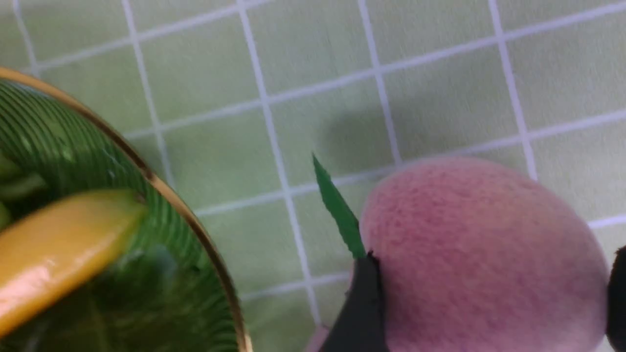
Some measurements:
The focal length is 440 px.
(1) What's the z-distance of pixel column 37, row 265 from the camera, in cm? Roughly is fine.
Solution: 15 centimeters
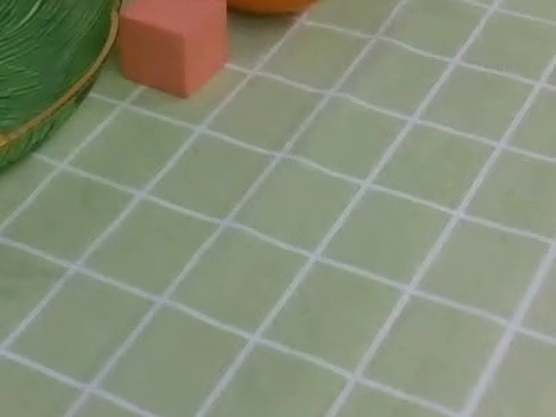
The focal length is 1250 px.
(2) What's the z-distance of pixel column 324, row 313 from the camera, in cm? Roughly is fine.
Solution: 47 centimeters
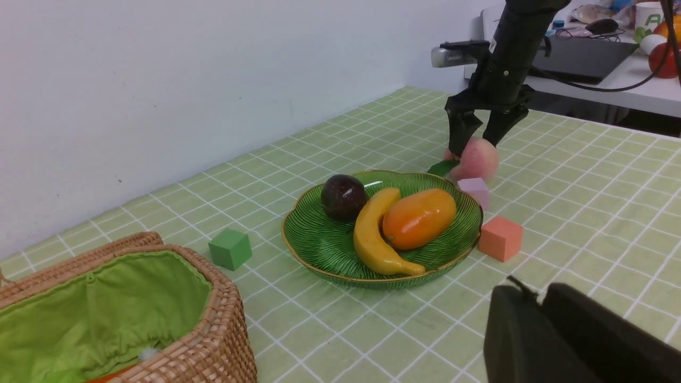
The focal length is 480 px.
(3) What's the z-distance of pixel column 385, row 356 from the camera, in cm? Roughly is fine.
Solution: 47 centimeters
